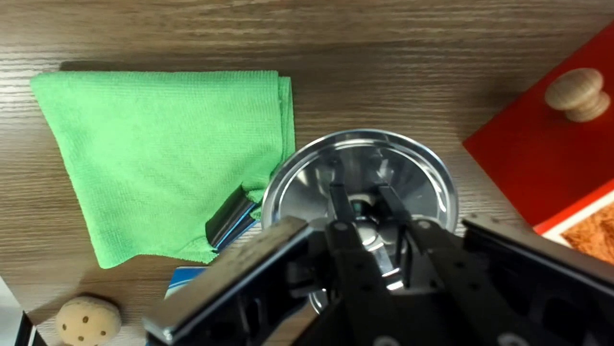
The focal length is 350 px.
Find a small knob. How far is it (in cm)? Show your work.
Position in the image: (576, 96)
Edges: (568, 71), (584, 121)
Apparent size = sqrt((584 - 568)**2 + (121 - 71)**2) = 52 px
Actual size ~ 2.6 cm
Depth = focal length * actual size / apparent size = 350 * 2.6 / 52 = 17.5 cm
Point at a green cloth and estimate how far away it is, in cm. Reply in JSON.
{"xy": [171, 137], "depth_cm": 23.2}
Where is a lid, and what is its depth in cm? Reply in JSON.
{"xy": [380, 156], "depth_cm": 17.3}
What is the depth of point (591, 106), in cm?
16.9
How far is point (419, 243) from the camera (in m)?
0.114
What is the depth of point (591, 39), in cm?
20.5
